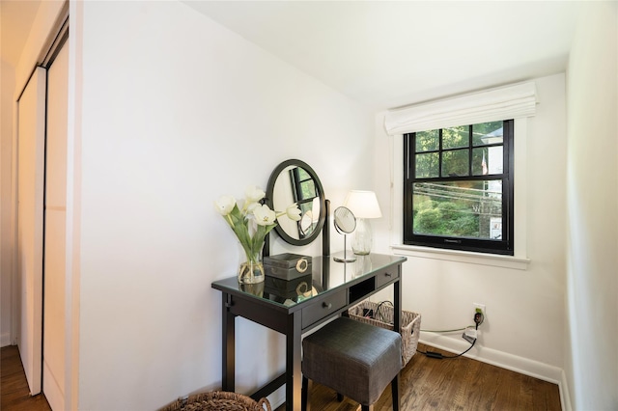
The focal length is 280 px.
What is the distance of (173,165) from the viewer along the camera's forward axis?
1.32 meters

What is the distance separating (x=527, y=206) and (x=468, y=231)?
1.49 ft

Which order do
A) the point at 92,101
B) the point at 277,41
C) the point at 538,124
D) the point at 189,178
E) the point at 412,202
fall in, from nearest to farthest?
1. the point at 92,101
2. the point at 189,178
3. the point at 277,41
4. the point at 538,124
5. the point at 412,202

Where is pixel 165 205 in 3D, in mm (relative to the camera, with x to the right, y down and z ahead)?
(-652, -2, 1289)

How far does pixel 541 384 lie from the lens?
199 cm

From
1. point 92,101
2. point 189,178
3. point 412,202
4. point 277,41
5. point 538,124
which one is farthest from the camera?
point 412,202

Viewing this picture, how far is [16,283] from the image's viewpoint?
222 centimetres

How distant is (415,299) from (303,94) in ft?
6.71

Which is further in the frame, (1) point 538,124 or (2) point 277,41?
(1) point 538,124

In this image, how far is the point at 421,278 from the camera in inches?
102

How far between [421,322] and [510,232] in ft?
3.57

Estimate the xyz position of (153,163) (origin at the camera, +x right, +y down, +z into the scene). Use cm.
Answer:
(-69, -19, 125)

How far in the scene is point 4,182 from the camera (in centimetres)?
227

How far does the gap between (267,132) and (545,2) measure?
1.50m

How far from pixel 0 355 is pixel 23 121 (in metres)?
1.78

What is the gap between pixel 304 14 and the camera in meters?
1.42

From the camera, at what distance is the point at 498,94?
7.09ft

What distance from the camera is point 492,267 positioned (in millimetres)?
2268

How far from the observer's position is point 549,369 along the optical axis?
2.03 meters

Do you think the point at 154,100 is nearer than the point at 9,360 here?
Yes

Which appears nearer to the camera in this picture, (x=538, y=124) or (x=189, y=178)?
(x=189, y=178)

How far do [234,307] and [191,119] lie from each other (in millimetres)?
948

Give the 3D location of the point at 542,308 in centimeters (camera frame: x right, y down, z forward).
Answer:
(171, 75, 208)
